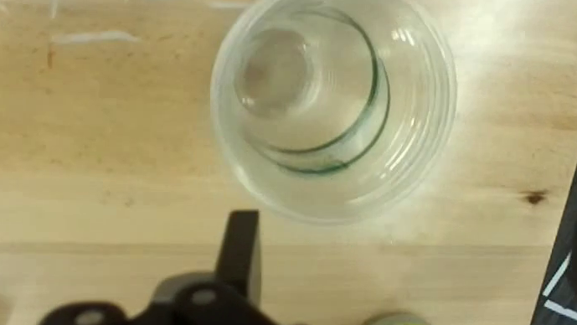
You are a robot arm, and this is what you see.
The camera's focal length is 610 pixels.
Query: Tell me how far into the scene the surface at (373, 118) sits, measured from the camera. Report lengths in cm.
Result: 35 centimeters
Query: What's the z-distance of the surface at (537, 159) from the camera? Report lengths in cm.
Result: 41 centimeters
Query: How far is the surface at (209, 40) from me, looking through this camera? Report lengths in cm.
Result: 34 centimeters
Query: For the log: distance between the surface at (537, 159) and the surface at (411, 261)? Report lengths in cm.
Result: 11 centimeters
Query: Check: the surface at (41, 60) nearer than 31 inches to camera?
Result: Yes
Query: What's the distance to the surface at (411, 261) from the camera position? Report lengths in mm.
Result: 412 millimeters
